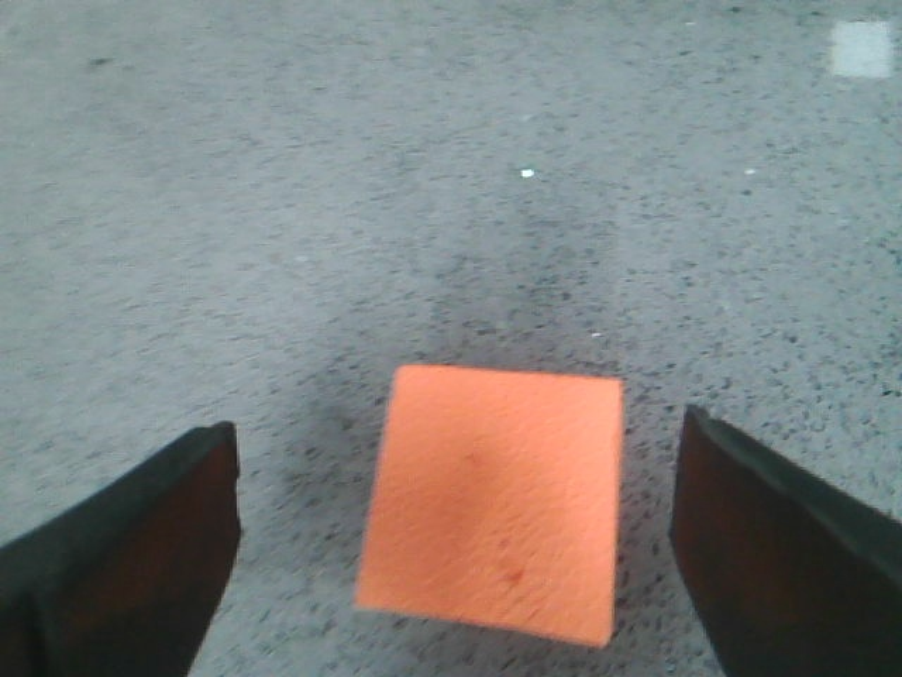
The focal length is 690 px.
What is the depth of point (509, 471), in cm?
16.8
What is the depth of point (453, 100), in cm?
29.5
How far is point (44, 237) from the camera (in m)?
0.32
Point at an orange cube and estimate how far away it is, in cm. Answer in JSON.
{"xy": [493, 528], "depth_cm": 16.4}
